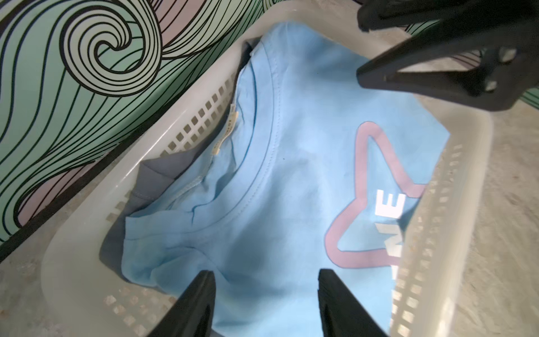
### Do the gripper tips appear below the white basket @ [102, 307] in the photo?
no

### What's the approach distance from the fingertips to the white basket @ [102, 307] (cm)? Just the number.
1.3

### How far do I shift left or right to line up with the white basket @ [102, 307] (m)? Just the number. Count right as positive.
-0.113

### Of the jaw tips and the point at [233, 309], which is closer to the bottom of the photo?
the point at [233, 309]

